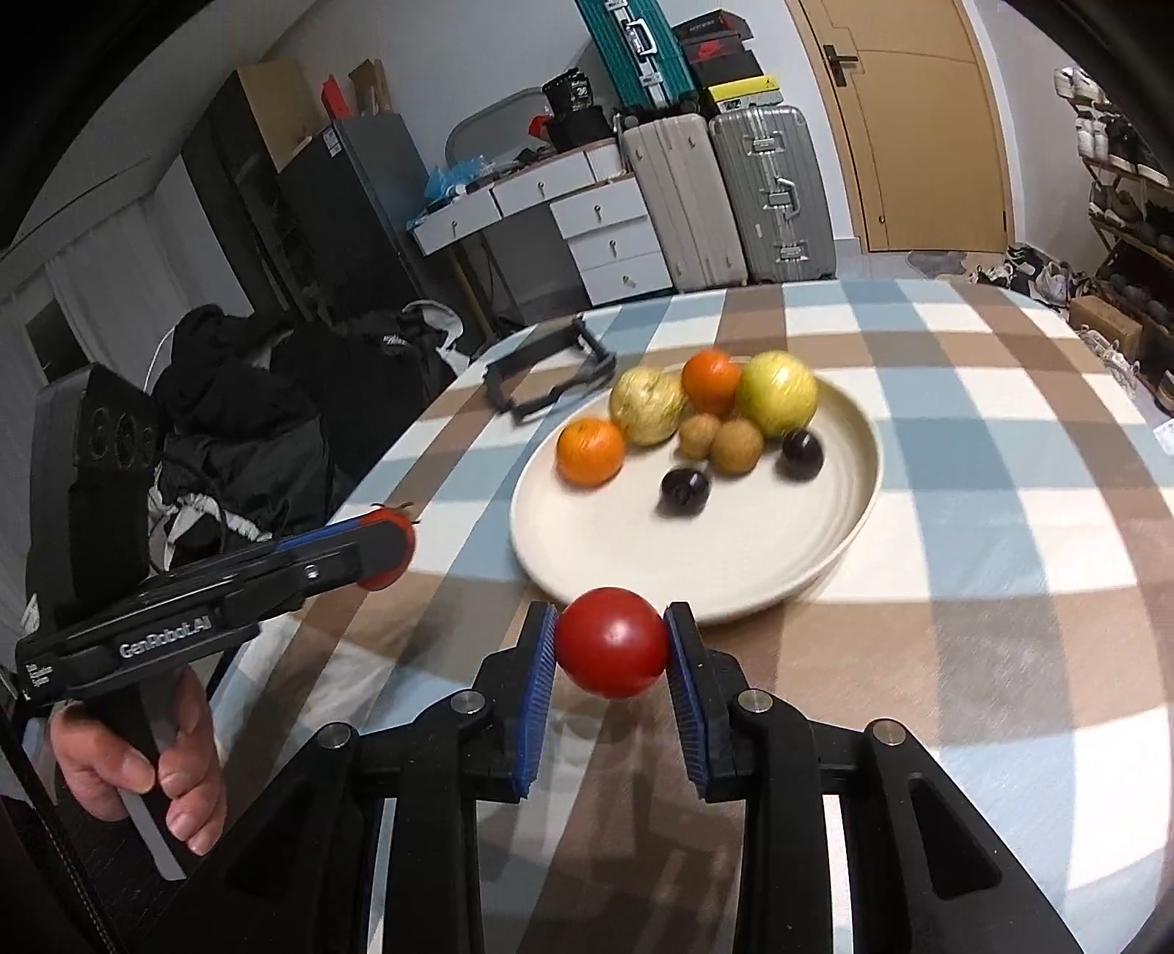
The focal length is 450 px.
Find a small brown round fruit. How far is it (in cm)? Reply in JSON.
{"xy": [735, 448], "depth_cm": 22.8}
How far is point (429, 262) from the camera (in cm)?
182.3
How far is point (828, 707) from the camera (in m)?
0.141
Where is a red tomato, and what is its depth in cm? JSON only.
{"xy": [609, 637], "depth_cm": 10.7}
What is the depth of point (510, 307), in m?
2.270
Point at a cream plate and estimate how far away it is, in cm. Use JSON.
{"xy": [764, 534], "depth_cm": 20.8}
